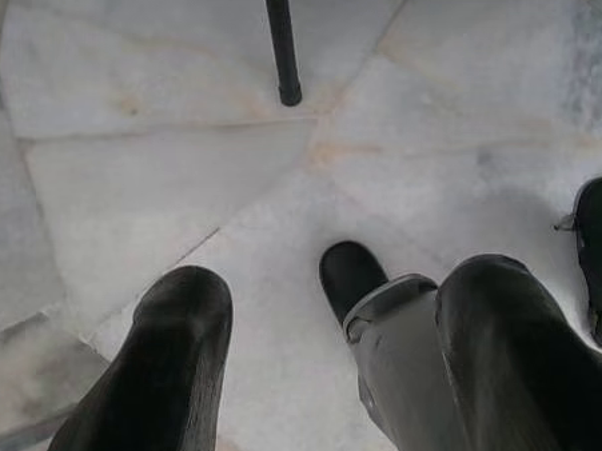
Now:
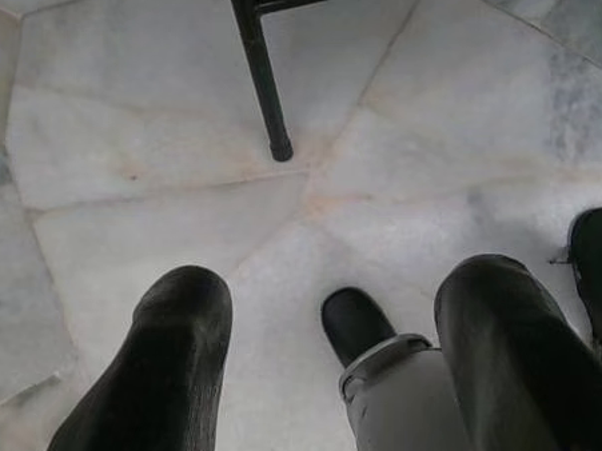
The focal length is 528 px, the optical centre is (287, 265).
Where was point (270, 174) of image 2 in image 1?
[276, 118]
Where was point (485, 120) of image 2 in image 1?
[502, 78]
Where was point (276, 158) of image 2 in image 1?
[284, 101]
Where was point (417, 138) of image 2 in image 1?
[431, 91]
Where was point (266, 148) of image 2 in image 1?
[274, 90]
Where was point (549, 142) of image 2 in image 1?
[565, 105]
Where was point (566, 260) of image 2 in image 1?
[571, 227]
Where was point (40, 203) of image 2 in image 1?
[33, 133]
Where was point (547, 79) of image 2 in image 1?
[570, 39]
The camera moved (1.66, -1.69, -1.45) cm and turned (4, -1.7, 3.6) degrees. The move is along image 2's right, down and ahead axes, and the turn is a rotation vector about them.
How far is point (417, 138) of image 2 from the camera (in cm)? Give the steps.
Match in image 1: (431, 91)
Lens distortion: small
Without the rotation = (431, 91) rotated by (-4, 1.7, -3.6) degrees = (435, 121)
Parallax in x = 435 - 417 = 18 px
Pixels from centre = 435 - 287 = 148 px
Depth = (focal length * move right - pixels from centre * move ahead) / parallax = (528 * 1.66 - 148 * (-1.45)) / 18 = (876.48 - (-214.6)) / 18 = 1091.08 / 18 = 60.6 cm
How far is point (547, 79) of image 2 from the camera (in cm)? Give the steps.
Match in image 1: (570, 39)
Lens distortion: too large to triangulate
Depth by eye ≈ 58.5 cm
